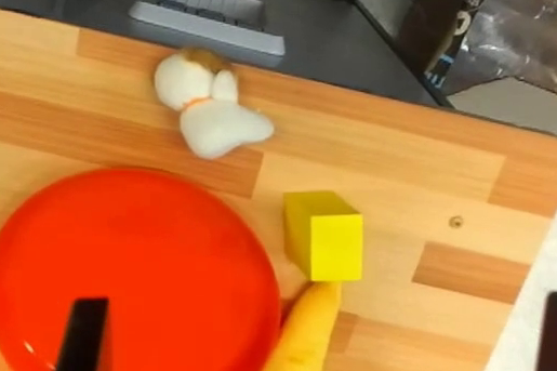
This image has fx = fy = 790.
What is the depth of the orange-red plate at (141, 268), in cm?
48.9
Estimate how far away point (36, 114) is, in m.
0.458
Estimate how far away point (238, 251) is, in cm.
48.1
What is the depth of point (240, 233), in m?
0.473
